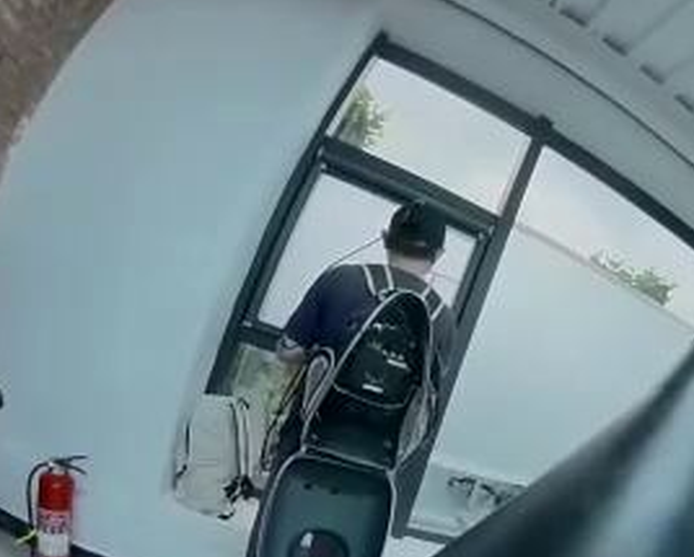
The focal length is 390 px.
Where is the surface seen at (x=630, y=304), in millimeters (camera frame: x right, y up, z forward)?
(1510, -69, 1769)

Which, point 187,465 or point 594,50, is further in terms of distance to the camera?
point 594,50

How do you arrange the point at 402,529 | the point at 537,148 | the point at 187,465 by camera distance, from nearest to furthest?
the point at 187,465
the point at 402,529
the point at 537,148

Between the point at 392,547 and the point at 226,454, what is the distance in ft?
2.599

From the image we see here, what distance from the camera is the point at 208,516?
52.47 inches

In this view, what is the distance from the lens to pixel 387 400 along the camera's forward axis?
0.992 metres

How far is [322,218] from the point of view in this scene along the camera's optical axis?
1832 mm

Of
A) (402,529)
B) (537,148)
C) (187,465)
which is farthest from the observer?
(537,148)

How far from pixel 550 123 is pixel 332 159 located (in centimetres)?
113.9

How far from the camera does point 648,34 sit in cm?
140.2

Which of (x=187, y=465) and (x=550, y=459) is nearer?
(x=187, y=465)

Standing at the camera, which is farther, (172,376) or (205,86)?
(205,86)

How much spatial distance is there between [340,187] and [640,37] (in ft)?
5.105

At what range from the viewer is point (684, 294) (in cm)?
180.4

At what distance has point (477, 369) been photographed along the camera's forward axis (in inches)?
66.89

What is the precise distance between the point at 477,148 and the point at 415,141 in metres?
0.310

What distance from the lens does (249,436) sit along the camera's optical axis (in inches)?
56.96

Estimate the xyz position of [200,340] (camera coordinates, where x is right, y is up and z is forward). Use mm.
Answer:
(-519, -199, 1447)

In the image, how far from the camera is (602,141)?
1.814 metres

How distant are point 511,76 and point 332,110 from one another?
862 mm

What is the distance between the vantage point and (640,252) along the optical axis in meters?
1.846

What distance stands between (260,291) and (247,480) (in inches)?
29.50

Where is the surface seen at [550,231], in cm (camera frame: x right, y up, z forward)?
(99.8, 28.3, 185.1)
